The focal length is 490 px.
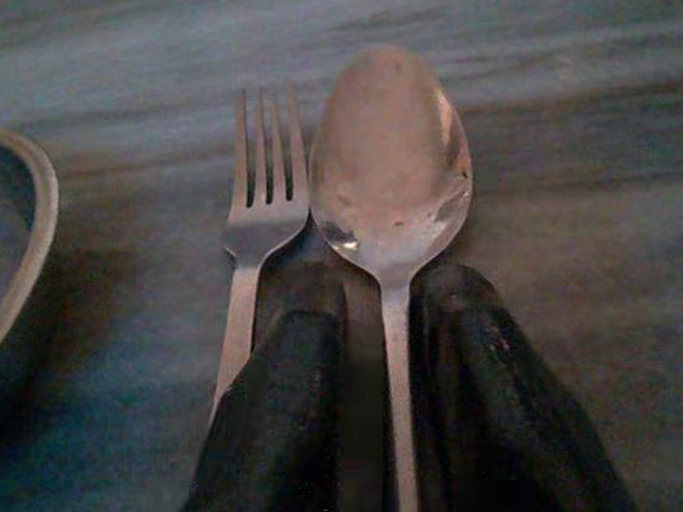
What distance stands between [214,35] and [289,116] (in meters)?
0.088

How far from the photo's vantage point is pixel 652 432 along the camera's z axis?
3.25 inches

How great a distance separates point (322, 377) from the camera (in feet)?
0.220

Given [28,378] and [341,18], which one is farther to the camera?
[341,18]

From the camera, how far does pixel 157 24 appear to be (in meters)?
0.232

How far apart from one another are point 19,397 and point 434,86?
12.8 centimetres

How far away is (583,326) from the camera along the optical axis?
0.096m

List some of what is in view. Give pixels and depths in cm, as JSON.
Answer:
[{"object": "silver fork", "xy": [258, 208], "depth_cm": 12.6}, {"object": "silver metal spoon", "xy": [393, 182], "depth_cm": 12.5}]

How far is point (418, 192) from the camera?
0.408 feet

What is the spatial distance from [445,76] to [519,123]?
32mm

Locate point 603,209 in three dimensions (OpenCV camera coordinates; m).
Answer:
(0.061, -0.011, 0.112)

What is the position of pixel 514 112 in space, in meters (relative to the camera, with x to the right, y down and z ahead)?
(0.049, -0.040, 0.136)

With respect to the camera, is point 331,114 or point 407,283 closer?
point 407,283

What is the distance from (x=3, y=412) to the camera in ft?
0.335

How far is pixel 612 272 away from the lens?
0.101 meters

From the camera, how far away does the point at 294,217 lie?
0.397ft

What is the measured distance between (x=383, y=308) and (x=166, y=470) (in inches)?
2.12

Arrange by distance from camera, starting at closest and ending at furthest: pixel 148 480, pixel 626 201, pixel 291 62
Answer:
pixel 148 480 → pixel 626 201 → pixel 291 62
